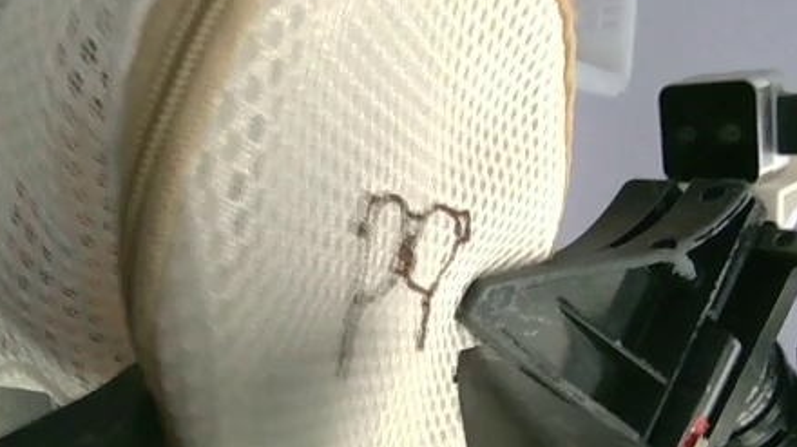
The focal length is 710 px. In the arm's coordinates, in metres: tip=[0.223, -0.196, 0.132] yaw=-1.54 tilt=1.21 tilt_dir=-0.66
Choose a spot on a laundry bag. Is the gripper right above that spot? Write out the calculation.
Laundry bag: at (151, 116)
Going straight down, the gripper lands at: (328, 358)
Error right in the image ≈ -0.058 m
Error up in the image ≈ 0.043 m
Image right, in the arm's axes = (cos(yaw), sin(yaw)) = (cos(-1.54), sin(-1.54)) = (0.031, -1.000)
Image up, in the arm's axes = (-sin(yaw), cos(yaw)) = (1.000, 0.031)
Move = error right · image right + error up · image up = -0.058 · (0.031, -1.000) + 0.043 · (1.000, 0.031) = (0.041, 0.059) m
Target = tip + move = (0.223, -0.196) + (0.041, 0.059) = (0.264, -0.137) m
Length of the move = √(0.041² + 0.059²) = 0.072 m
Lined up (within 0.02 m)? 0.072 ≥ 0.02, so no
